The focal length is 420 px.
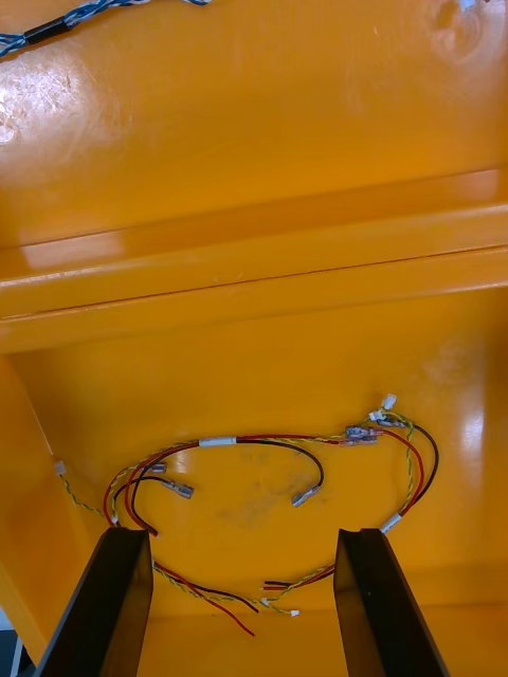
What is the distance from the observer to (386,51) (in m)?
0.174

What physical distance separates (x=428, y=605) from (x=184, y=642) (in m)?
0.187

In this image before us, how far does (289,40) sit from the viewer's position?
0.573 ft

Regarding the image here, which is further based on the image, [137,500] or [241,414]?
[137,500]

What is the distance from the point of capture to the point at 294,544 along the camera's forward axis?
29.2 centimetres

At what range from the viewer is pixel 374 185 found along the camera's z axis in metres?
0.196

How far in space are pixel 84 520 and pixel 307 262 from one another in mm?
252

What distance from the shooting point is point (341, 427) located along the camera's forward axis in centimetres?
25.1

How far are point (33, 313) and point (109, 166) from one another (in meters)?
0.083

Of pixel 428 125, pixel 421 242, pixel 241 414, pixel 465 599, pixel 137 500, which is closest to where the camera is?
pixel 421 242

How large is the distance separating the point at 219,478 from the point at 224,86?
22.1 cm

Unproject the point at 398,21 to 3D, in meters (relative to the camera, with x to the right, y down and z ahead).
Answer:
(0.063, -0.131, 0.170)

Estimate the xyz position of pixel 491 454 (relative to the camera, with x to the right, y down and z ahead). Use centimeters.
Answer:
(15.1, 7.1, 25.3)

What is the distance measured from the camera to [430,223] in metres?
0.142

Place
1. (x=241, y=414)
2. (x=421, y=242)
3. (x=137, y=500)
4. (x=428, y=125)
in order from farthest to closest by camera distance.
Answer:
1. (x=137, y=500)
2. (x=241, y=414)
3. (x=428, y=125)
4. (x=421, y=242)

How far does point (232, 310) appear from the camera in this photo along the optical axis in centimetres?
15.7

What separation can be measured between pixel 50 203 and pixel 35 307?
7.4cm

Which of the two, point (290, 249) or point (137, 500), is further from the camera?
point (137, 500)

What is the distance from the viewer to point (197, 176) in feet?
0.653

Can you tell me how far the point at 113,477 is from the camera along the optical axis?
0.276 m

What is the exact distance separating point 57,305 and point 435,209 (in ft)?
0.470

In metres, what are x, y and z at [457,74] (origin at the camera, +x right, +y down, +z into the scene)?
(0.091, -0.113, 0.177)
